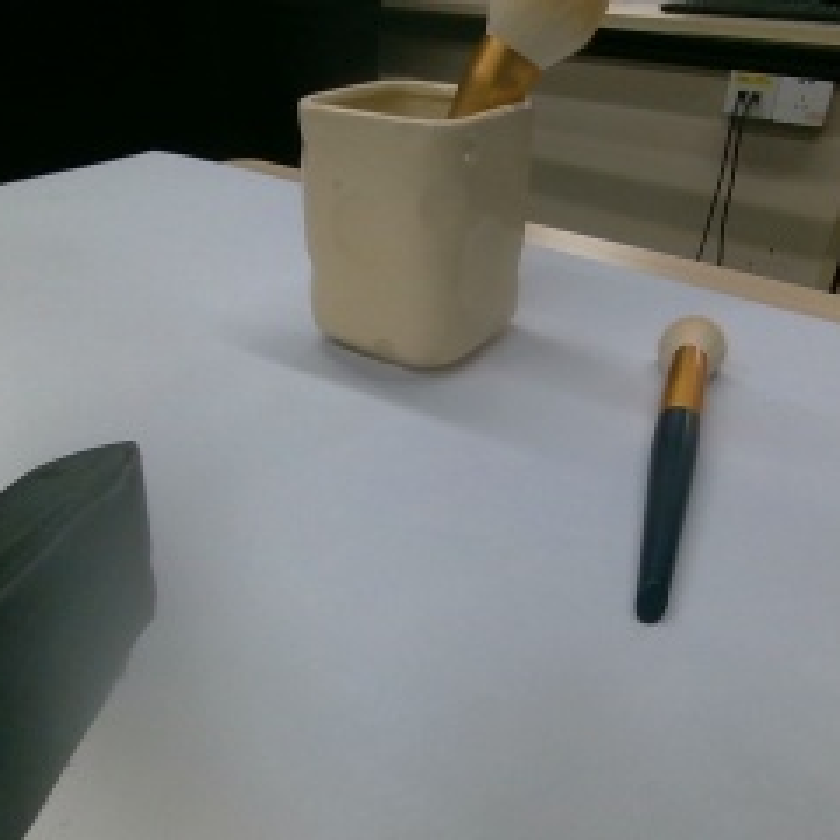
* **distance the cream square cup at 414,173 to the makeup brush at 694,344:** 13.8 cm.
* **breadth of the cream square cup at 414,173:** 9.5 cm.
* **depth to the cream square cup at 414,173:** 28.8 cm.
